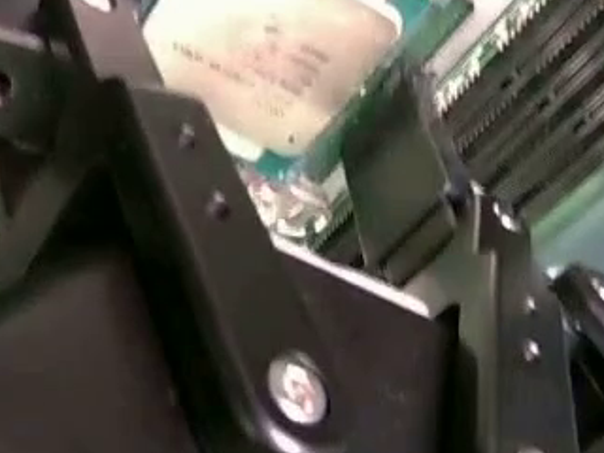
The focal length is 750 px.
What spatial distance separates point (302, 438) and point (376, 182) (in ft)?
0.281

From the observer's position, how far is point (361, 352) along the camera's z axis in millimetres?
89

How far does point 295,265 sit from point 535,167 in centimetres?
9.7

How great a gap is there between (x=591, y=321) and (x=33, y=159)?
89mm

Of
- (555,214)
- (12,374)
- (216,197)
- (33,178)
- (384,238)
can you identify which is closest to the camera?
(12,374)

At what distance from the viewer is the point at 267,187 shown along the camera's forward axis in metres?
0.167

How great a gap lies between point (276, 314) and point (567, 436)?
0.038 m

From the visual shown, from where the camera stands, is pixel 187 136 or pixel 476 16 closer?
pixel 187 136

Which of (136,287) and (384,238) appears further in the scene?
(384,238)

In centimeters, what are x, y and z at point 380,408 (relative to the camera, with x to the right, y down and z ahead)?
(0.8, 1.9, 8.4)

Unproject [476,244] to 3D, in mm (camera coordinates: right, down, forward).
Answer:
(25, 2, 115)

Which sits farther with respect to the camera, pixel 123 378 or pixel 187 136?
pixel 187 136

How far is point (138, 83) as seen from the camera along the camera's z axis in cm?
9.7

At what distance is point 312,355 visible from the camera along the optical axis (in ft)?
0.242

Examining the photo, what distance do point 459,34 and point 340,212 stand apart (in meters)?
0.051

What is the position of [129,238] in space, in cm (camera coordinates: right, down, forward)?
(-1.9, 0.1, 8.2)

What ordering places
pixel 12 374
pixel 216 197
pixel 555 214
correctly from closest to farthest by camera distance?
pixel 12 374, pixel 216 197, pixel 555 214

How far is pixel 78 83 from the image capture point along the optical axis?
98mm

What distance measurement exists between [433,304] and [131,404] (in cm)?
5.6

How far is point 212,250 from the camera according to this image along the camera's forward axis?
0.076 meters

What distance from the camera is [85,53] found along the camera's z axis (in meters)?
0.097

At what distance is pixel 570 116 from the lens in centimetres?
16.3

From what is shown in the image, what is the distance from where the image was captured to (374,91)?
15.3cm
